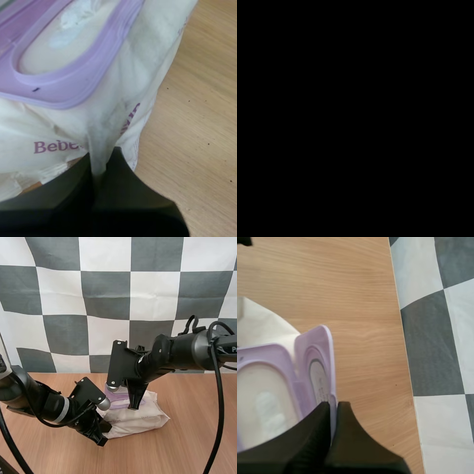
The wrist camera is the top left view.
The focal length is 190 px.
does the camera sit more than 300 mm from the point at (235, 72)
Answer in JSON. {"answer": false}
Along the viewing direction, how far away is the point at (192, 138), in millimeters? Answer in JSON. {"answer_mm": 160}
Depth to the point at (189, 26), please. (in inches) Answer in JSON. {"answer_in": 8.5}
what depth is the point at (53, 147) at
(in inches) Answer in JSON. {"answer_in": 5.4}
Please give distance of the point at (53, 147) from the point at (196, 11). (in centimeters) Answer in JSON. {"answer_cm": 22.8}
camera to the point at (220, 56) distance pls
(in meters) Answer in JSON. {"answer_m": 0.203}
